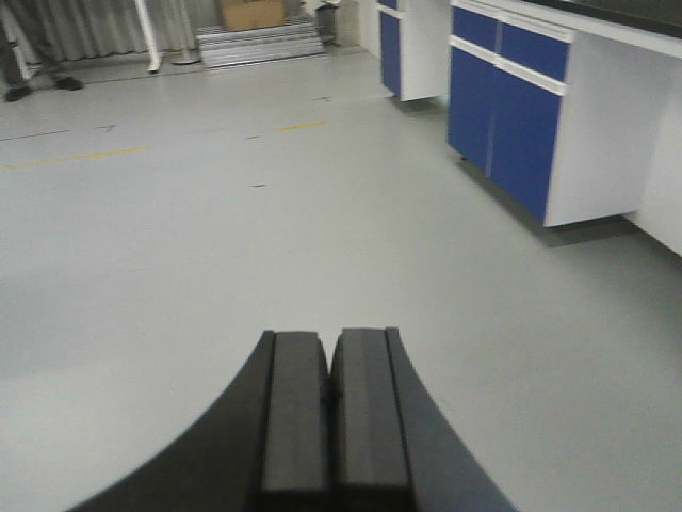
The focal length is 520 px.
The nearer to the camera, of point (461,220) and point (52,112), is point (461,220).
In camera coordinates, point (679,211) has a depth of 1.59 m.
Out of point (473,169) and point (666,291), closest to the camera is point (666,291).
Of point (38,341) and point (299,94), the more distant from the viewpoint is point (299,94).
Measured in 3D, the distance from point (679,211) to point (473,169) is 0.83 m.
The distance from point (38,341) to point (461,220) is 1.42 m.
